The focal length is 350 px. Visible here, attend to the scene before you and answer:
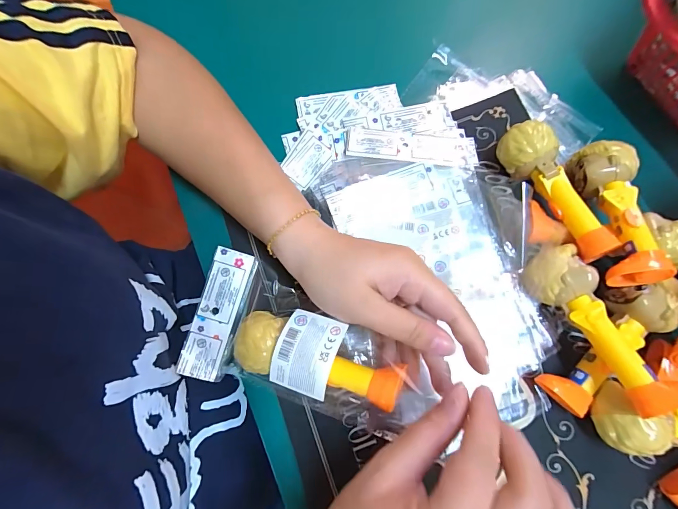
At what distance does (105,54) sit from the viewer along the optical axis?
23.4 cm

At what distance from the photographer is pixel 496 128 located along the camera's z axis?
32.6 centimetres

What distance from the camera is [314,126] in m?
0.322

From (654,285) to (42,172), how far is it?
1.417 ft

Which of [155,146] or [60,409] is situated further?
[155,146]

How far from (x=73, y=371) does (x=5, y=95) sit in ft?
0.502

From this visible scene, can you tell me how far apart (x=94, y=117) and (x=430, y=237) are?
0.852 feet

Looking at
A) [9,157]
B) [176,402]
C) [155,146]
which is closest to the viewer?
[9,157]

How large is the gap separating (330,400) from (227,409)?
0.293 feet

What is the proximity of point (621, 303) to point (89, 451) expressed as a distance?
0.355 meters

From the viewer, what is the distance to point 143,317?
0.725 feet

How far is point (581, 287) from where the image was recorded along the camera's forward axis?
24.8 cm

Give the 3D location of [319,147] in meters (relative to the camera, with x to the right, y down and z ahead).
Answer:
(-0.018, -0.097, 0.315)

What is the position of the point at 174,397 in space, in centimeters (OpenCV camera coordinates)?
(-11.7, 10.2, 24.7)

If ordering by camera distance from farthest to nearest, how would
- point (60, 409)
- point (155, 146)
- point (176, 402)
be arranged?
1. point (155, 146)
2. point (176, 402)
3. point (60, 409)

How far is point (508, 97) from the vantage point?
0.332 metres

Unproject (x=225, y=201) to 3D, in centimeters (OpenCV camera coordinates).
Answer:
(-8.8, -4.1, 26.9)

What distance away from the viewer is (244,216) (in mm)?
262

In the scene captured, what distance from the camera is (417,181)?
0.302m

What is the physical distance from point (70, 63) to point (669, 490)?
1.604ft

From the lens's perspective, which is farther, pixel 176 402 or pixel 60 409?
pixel 176 402

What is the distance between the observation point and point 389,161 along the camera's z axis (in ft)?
1.003

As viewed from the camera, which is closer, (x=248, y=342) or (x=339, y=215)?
(x=248, y=342)
